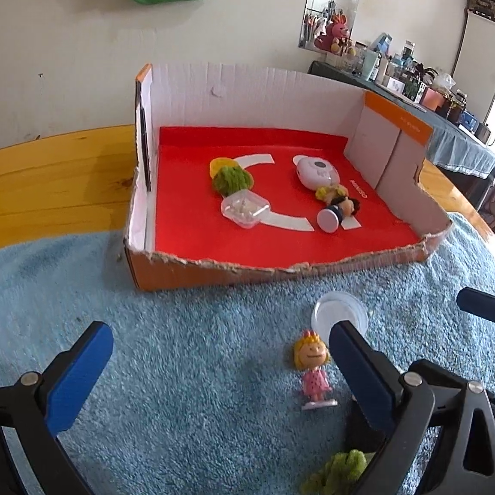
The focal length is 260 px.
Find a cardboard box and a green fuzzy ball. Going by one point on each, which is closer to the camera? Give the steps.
Cardboard box: at (385, 139), depth ≈ 25.6 cm
Green fuzzy ball: at (230, 179), depth ≈ 22.9 cm
Comparison: 22.9 < 25.6
Closer to the camera: green fuzzy ball
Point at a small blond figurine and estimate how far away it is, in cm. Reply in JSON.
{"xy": [311, 354], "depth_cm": 13.7}
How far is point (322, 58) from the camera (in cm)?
102.3
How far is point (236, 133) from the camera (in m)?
0.302
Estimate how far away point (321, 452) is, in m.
0.109
